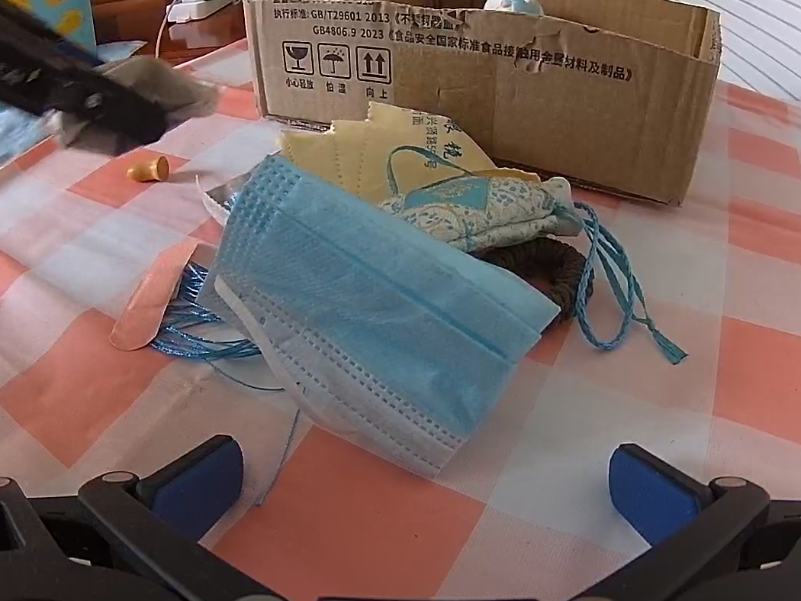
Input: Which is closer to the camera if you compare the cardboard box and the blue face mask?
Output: the blue face mask
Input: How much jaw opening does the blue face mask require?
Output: approx. 8.1 cm
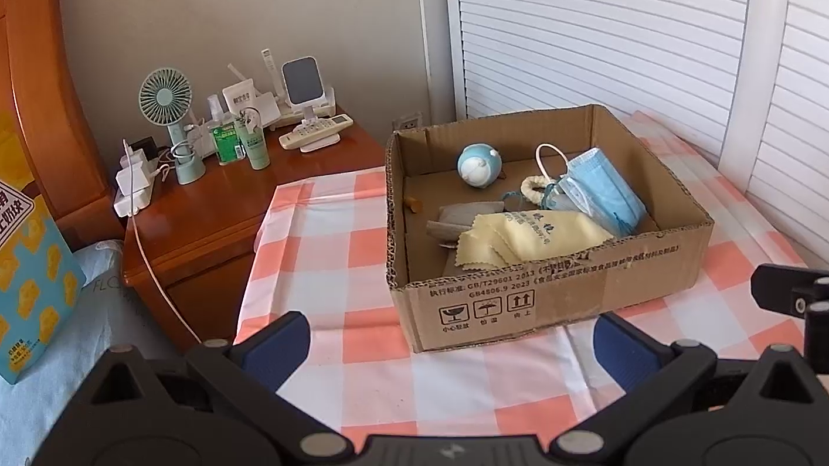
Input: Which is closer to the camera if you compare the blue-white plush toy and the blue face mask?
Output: the blue face mask
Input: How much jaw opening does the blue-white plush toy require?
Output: approx. 4.4 cm
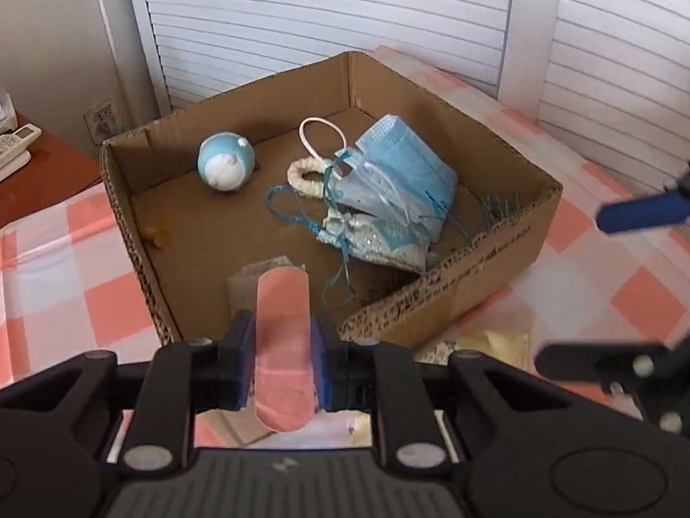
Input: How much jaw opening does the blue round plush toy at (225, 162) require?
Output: approx. 4.4 cm
